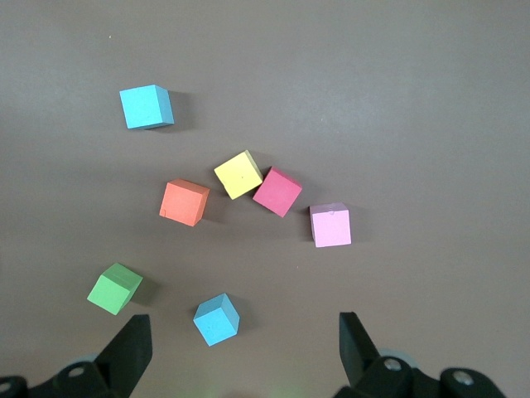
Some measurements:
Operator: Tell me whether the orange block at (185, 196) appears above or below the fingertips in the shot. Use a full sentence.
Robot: The orange block at (185, 196) appears above the fingertips in the shot.
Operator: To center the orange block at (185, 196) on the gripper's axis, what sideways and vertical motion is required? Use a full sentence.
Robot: Relative to where the gripper currently aims, the orange block at (185, 196) lies 12.1 cm to the left and 2.2 cm up.
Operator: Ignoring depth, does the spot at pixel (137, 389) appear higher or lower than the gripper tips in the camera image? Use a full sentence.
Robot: In the camera image, the spot at pixel (137, 389) appears lower than the gripper tips.
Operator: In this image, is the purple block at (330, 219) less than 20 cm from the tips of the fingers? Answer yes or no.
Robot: No.
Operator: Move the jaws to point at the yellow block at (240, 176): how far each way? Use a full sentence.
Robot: The in-plane displacement between the gripper axis and the yellow block at (240, 176) amounts to 2.8 cm to the left and 5.7 cm up.
